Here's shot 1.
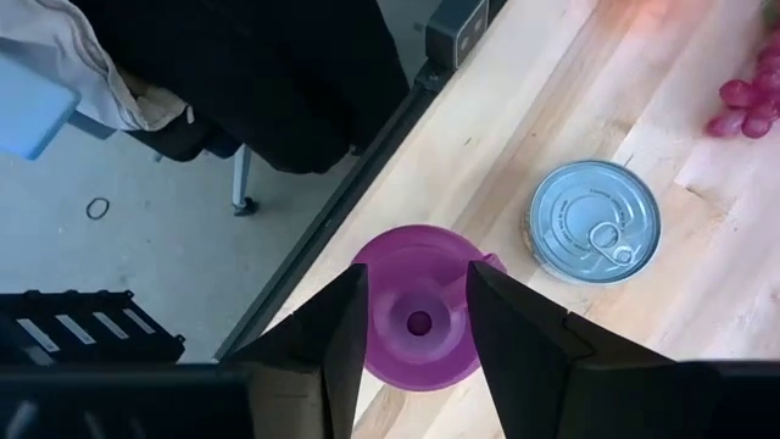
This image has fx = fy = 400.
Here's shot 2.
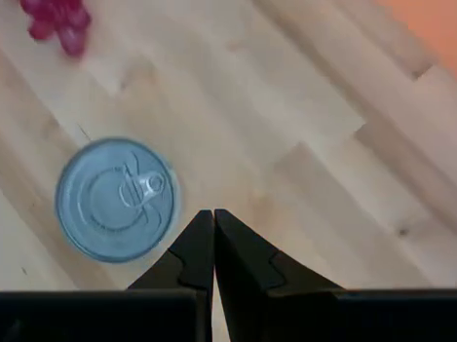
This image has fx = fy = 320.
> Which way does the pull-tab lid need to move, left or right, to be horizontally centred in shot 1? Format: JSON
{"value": "left"}
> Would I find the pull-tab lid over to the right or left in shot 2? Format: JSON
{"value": "left"}
